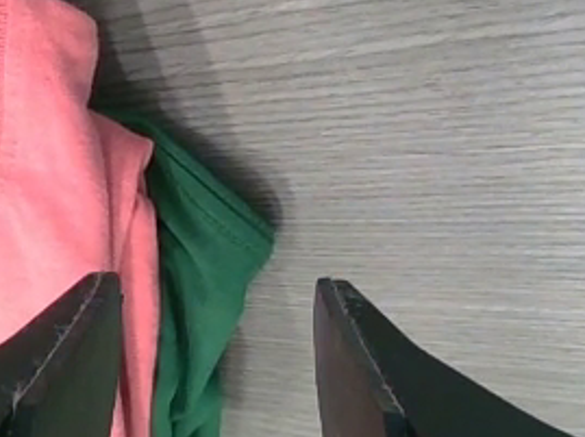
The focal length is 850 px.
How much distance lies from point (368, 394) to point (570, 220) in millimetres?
147

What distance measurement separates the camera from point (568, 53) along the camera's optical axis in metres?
0.197

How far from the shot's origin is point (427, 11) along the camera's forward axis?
0.204 metres

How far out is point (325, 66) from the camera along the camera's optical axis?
22.4 centimetres

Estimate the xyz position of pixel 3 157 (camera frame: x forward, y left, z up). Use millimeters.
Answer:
(223, 78, 16)

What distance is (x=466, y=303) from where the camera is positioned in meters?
0.254

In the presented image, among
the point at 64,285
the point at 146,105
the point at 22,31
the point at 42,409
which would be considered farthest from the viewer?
the point at 146,105

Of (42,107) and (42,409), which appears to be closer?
(42,409)

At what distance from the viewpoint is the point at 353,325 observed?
11.7 cm

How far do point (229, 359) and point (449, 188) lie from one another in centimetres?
12.3

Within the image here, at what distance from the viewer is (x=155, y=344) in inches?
10.21

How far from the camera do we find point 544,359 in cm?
25.6

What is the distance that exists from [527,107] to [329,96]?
51 mm

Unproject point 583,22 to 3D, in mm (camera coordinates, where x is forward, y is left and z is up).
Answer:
(192, -64, 43)

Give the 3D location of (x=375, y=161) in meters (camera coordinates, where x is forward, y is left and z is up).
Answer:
(0.237, -0.022, 0.016)

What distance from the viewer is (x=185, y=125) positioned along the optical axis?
10.05 inches

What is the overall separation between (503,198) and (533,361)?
0.058 meters

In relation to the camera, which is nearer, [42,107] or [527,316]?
[42,107]

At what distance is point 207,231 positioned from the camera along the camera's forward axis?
0.252 m

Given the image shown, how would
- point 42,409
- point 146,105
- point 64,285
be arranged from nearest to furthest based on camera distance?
1. point 42,409
2. point 64,285
3. point 146,105

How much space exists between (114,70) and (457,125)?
104mm

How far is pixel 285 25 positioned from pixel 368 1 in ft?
0.079
